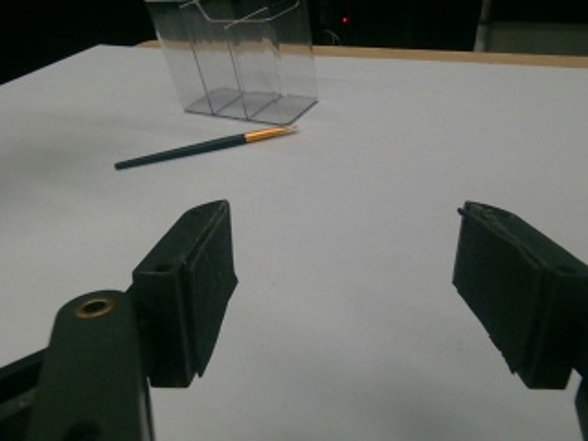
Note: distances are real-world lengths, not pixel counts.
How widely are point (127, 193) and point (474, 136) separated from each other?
0.254 m

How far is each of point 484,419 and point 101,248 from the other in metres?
0.221

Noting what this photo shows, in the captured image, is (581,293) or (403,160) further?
(403,160)

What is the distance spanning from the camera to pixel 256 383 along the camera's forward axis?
164 mm

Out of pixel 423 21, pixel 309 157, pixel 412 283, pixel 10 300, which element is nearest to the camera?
pixel 412 283

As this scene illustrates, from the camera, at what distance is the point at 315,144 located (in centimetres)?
30.9

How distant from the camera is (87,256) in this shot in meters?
0.245

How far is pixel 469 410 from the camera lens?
0.141 m

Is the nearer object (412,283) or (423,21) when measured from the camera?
(412,283)

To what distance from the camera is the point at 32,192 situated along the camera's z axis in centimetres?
31.4

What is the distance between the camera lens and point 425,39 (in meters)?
1.616

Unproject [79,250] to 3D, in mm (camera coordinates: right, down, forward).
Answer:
(-130, 19, 249)

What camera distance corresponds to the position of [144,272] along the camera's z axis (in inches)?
2.84

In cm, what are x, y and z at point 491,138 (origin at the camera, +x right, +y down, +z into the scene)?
(14.1, -5.8, 27.7)

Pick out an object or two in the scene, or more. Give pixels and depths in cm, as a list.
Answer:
- pencil (204,146): 32.4 cm

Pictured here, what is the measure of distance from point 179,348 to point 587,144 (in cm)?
28.9

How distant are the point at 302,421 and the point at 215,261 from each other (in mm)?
90

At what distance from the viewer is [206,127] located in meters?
0.362
